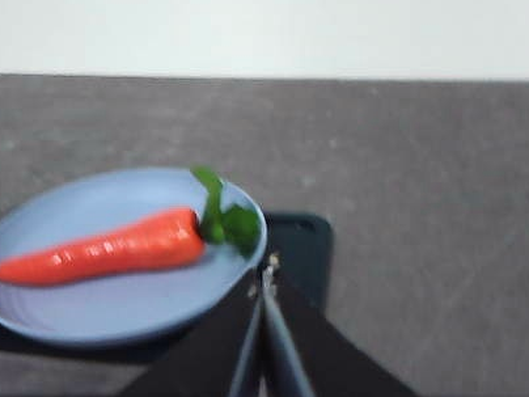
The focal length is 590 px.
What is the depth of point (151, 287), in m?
0.399
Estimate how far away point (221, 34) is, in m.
0.775
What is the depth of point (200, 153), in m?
0.598
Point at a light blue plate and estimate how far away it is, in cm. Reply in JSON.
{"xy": [111, 309], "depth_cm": 38.4}
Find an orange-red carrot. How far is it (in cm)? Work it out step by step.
Position in the image: (164, 240)
Endpoints: (13, 283), (196, 231)
Size in the image = sqrt((196 - 13)^2 + (283 - 231)^2) = 190 px
Physical size ≈ 12.5 cm
Distance = focal length * physical size / size in the image = 590 * 12.5 / 190 = 38.8 cm
